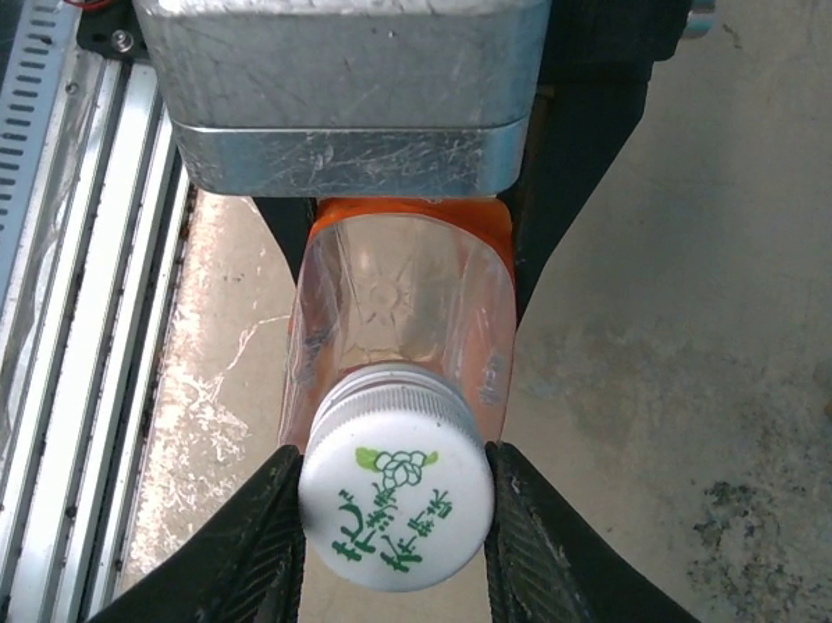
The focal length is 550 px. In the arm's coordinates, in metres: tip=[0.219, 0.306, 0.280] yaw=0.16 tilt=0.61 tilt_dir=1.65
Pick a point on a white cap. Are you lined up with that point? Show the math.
White cap: pixel (397, 494)
Going straight down, the gripper lands at: (395, 471)
Offset right in the picture ≈ 0.000 m
Offset up in the picture ≈ 0.000 m
Picture right, in the arm's axes = (cos(yaw), sin(yaw)) = (cos(0.16), sin(0.16)) = (0.987, 0.159)
Picture up, in the arm's axes = (-sin(yaw), cos(yaw)) = (-0.159, 0.987)
Move = offset right × picture right + offset up × picture up = 0.000 × (0.987, 0.159) + 0.000 × (-0.159, 0.987) = (0.000, 0.000) m
Goal = tip + move = (0.219, 0.306) + (0.000, 0.000) = (0.219, 0.306) m
Distance to move = √(0.000² + 0.000²) = 0.000 m
Lined up (within 0.02 m)? 0.000 < 0.02, so yes
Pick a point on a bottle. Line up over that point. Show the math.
Bottle: pixel (404, 320)
Going straight down, the gripper lands at: (395, 471)
Offset right in the picture ≈ 0.005 m
Offset up in the picture ≈ 0.029 m
Picture right, in the arm's axes = (cos(yaw), sin(yaw)) = (cos(0.16), sin(0.16)) = (0.987, 0.159)
Picture up, in the arm's axes = (-sin(yaw), cos(yaw)) = (-0.159, 0.987)
Move = offset right × picture right + offset up × picture up = 0.005 × (0.987, 0.159) + 0.029 × (-0.159, 0.987) = (0.000, 0.029) m
Goal = tip + move = (0.219, 0.306) + (0.000, 0.029) = (0.219, 0.335) m
Distance to move = √(0.000² + 0.029²) = 0.029 m
Already lined up (within 0.02 m)? 0.029 ≥ 0.02, so no
